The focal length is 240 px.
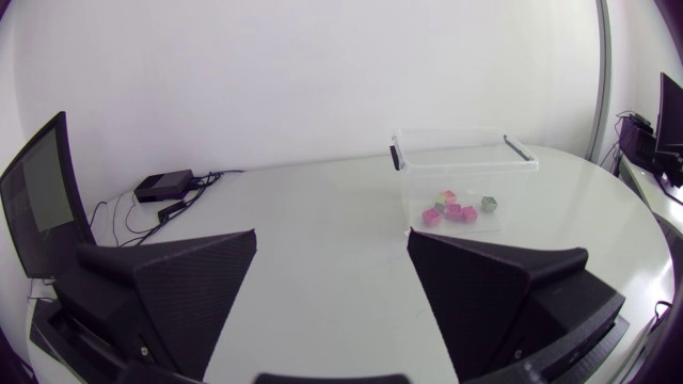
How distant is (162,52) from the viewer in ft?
1.98

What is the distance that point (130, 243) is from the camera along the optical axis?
51.0cm

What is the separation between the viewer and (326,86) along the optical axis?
2.314ft

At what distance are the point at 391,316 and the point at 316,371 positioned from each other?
0.14 metres

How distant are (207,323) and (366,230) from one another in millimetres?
466

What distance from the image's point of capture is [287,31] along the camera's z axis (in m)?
0.61

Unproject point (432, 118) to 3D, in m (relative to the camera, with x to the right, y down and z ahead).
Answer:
(0.345, -0.188, 0.759)

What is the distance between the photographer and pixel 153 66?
62.2 cm

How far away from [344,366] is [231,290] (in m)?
0.29

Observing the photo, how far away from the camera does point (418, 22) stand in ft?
1.98

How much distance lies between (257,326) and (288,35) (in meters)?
0.72

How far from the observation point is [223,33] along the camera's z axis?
1.974 ft

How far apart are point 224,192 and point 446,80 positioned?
80.8cm

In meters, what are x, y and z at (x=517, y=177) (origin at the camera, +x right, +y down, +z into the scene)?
(0.338, 0.007, 0.347)

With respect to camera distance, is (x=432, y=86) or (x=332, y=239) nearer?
(x=332, y=239)

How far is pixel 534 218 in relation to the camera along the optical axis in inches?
16.98

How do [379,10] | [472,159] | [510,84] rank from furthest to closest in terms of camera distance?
[510,84] > [379,10] > [472,159]

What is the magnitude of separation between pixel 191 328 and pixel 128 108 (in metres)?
1.04

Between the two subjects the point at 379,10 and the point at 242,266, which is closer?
the point at 242,266

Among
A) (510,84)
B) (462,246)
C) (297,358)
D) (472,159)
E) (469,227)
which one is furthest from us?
(510,84)

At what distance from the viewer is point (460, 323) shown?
0.06 meters

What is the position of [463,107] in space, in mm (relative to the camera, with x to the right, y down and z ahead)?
(464, -235, 737)

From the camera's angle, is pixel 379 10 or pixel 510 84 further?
pixel 510 84
